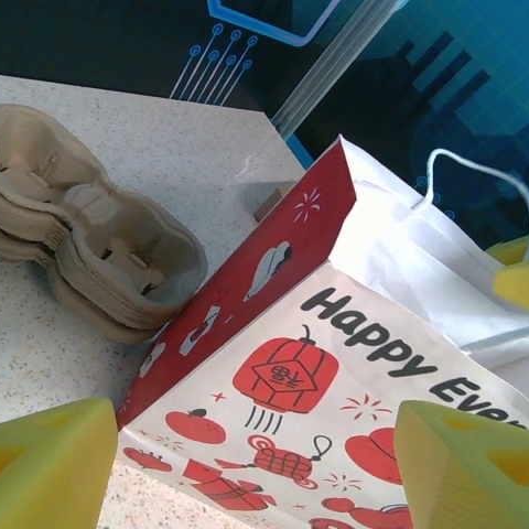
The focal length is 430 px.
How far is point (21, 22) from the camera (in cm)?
45.6
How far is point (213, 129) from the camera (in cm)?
68.7
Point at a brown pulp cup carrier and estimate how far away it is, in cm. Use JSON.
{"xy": [76, 231], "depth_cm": 30.9}
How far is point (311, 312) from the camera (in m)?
0.176
